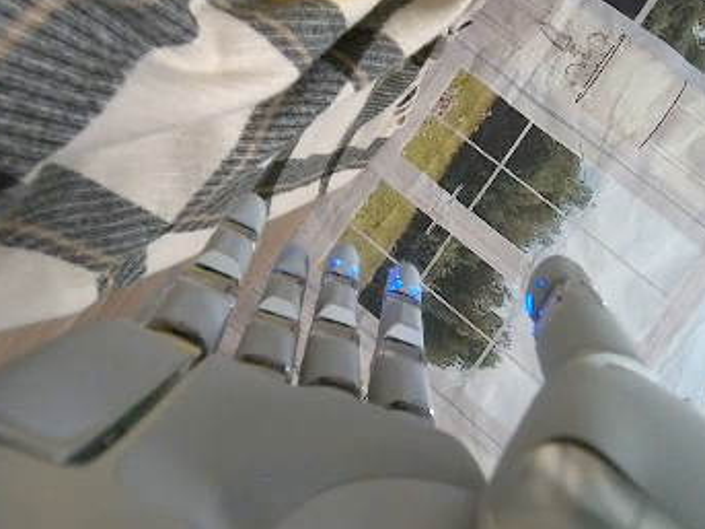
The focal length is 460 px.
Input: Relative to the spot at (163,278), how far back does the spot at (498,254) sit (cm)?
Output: I'd say 26.5 centimeters.
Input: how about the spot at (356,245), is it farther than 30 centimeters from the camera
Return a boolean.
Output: True
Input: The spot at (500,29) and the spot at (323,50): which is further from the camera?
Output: I think the spot at (500,29).
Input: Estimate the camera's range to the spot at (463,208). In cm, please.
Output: 64.7 centimeters from the camera.
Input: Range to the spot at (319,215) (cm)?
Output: It's about 66.6 centimeters away.
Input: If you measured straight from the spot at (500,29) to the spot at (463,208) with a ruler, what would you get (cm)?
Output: Estimated: 24.8 centimeters.
